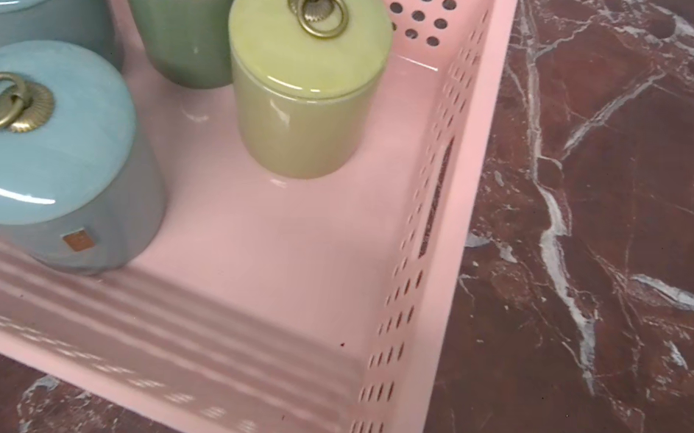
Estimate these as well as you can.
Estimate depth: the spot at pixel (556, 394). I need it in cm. 28.4 cm
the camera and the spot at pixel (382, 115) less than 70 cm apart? Yes
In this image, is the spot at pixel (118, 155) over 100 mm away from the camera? Yes
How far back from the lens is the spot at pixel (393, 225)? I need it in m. 0.297 m
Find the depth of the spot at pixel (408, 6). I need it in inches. 12.0 in
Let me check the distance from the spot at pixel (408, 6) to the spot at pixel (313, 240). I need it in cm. 14.7 cm
